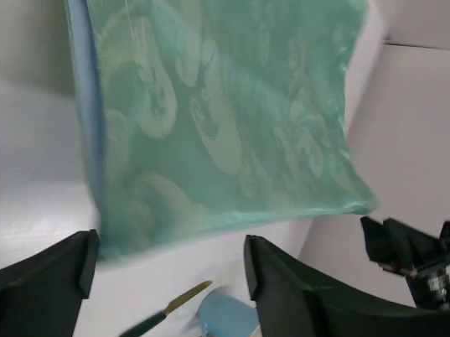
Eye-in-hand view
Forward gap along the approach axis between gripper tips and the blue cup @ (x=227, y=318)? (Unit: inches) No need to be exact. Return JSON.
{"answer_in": 4}
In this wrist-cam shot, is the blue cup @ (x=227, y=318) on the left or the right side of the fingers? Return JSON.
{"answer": "right"}
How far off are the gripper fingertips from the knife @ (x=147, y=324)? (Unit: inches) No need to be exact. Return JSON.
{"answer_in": 13}
